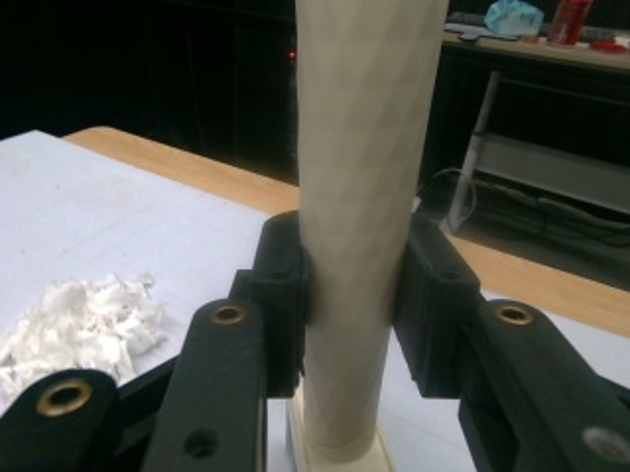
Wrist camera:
The image puts the shreds near column 81, row 327 at a depth of 273 mm.
The vector from the shreds near column 81, row 327 to point column 97, row 354 has a length of 26 mm.
Between point column 97, row 354 and point column 213, row 217, the greater distance from the camera belongs to point column 213, row 217.
Seen from the camera, point column 499, row 437 lies at a depth of 67 mm.
The z-distance from the camera to point column 63, row 201 is 435 mm.
distance from point column 516, row 193 to point column 63, row 201 is roughly 1730 mm
The depth of point column 491, row 349 is 66 mm.
Along the camera's viewing axis, point column 516, row 193 is 1769 mm out.
